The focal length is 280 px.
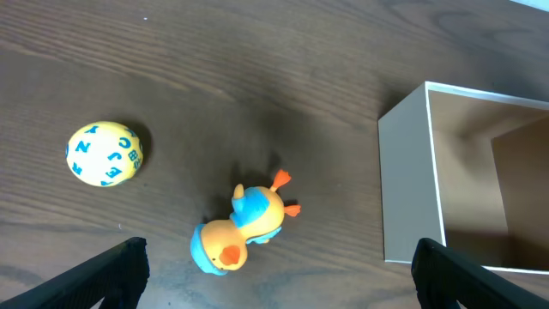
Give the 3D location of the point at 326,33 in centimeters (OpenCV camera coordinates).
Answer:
(7.4, -18.4, 42.2)

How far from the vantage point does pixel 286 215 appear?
326mm

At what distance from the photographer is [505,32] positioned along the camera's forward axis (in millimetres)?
499

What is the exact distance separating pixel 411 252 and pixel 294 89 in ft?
0.79

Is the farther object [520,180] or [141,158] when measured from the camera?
[520,180]

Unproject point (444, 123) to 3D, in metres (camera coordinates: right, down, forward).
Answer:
(0.225, -0.043, 0.373)

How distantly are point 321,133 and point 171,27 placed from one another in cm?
25.0

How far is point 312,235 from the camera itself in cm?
32.4

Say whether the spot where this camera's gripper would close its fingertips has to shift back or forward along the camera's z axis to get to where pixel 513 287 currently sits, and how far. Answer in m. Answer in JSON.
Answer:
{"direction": "back", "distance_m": 0.033}

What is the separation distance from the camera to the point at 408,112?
0.32 metres

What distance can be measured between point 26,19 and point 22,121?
0.462ft

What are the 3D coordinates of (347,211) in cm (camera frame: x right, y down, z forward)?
(8.6, 6.9, 34.1)

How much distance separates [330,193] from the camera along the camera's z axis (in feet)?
1.13

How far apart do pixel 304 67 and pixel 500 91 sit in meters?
0.33

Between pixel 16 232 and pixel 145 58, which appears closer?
pixel 16 232

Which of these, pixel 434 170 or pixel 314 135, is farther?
pixel 314 135

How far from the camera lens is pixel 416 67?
43.5 centimetres

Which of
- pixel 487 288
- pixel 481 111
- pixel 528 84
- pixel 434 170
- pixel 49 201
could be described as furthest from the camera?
pixel 528 84

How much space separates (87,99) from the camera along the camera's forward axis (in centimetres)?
32.5

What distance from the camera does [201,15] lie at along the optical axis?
0.39 metres

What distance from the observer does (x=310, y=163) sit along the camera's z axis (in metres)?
0.35

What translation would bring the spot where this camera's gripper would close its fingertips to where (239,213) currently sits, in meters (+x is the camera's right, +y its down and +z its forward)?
(-0.036, 0.023, 0.175)

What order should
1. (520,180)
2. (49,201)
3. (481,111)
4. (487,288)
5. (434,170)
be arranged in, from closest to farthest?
(487,288)
(434,170)
(49,201)
(481,111)
(520,180)

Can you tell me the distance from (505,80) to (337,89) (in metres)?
0.31

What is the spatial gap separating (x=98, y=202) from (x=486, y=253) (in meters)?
0.47

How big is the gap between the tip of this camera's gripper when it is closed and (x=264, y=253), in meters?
0.23

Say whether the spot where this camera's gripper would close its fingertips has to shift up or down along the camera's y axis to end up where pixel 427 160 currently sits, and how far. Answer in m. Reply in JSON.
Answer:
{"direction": "up", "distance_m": 0.029}
